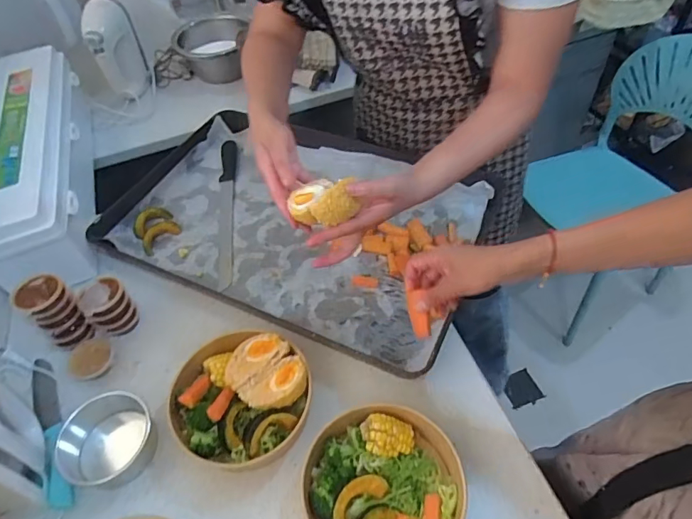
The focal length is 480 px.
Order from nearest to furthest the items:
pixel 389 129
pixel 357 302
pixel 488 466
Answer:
pixel 488 466 → pixel 357 302 → pixel 389 129

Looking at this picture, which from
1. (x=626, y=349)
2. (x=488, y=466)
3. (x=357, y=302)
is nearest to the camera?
(x=488, y=466)

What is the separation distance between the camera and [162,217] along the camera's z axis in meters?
0.855

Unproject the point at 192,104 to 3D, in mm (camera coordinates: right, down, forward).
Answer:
(-353, -356, 1095)

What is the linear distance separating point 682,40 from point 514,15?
92.0 cm

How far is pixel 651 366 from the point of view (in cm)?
148.4

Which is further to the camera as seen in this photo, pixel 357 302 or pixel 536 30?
pixel 357 302

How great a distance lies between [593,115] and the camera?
1.555 m

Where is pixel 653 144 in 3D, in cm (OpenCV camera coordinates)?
(115.6, -43.2, 178.8)

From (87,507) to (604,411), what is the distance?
146.6cm

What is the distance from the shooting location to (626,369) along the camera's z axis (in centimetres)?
149.4

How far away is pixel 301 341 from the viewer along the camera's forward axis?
663 mm

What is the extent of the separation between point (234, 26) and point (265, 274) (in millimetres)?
671

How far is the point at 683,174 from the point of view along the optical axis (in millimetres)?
1729

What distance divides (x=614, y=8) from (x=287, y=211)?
41.00 inches

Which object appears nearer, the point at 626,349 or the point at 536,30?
the point at 536,30

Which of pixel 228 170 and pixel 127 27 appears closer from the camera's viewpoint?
pixel 228 170

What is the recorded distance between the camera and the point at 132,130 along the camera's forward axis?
3.414ft

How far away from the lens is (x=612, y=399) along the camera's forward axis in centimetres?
148.9

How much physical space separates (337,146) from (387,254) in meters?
0.268

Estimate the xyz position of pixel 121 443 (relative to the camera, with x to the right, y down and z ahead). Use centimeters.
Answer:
(-30.4, 24.9, 64.3)

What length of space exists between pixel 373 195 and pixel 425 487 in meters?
0.331

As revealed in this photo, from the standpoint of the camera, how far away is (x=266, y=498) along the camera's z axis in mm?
560
